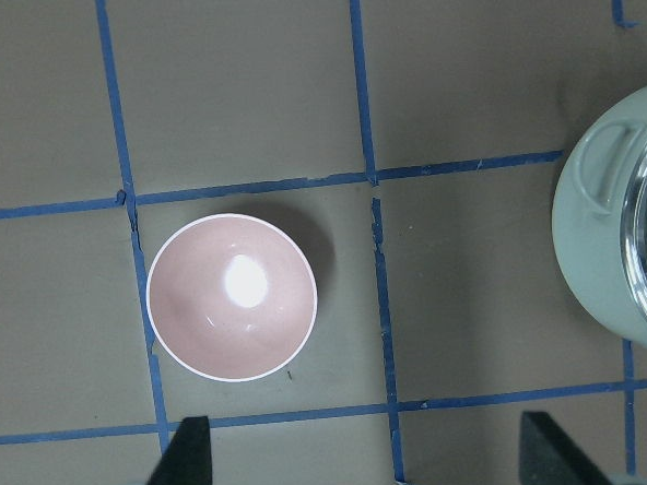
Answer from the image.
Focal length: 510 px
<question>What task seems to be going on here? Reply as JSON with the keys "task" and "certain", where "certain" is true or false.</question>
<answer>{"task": "possibly picking up or moving tableware on a surface marked with a tape grid", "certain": false}</answer>
<question>Tell me how far into the scene point (307, 383) sits, measured from the camera. Answer in cm. Leave out the unit.</question>
<answer>51.7</answer>
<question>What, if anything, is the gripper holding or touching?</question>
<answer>The gripper does not appear to be holding or touching anything.</answer>
<question>Find the depth of point (584, 158). Answer in cm. Leave out the unit.</question>
<answer>41.5</answer>
<question>If you measured from the camera, would the loop handle near (598, 168) or point (215, 310) be closer?</question>
<answer>loop handle near (598, 168)</answer>
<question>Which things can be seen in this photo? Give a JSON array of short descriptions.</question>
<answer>["pink round dish", "pale green rounded object with a handle", "blue tape lines", "grey surface", "dark gripper fingers"]</answer>
